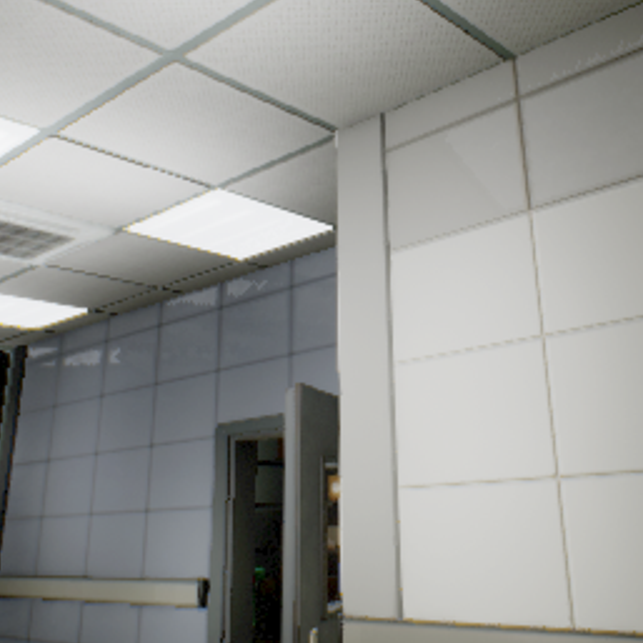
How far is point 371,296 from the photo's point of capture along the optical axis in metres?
3.57

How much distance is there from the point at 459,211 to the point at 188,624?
13.4 feet

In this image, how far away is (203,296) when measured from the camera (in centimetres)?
668

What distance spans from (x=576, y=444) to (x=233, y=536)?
11.9 ft

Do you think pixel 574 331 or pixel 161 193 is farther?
pixel 161 193

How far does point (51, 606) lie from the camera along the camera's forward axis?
7.49m

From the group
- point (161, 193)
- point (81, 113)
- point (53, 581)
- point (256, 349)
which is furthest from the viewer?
point (53, 581)

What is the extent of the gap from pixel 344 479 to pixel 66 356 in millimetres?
5231

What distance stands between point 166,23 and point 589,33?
1652 millimetres

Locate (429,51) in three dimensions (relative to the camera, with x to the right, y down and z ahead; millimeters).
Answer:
(448, -1120, 3147)

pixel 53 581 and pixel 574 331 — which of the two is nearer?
pixel 574 331

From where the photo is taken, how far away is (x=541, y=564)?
9.36 feet

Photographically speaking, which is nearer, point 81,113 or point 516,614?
point 516,614

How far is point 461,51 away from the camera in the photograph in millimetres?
3142

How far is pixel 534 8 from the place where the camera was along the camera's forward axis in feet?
9.32

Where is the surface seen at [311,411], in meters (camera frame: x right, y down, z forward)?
(-0.03, 0.38, 3.74)

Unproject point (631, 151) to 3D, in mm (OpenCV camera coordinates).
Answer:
(1142, -626, 2774)

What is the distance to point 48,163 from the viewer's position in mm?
4275

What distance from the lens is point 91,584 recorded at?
23.0 feet

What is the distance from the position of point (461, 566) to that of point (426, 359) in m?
0.79

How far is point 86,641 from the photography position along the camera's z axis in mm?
7026

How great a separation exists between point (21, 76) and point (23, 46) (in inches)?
9.9

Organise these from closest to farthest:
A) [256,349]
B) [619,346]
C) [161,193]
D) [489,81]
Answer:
[619,346]
[489,81]
[161,193]
[256,349]
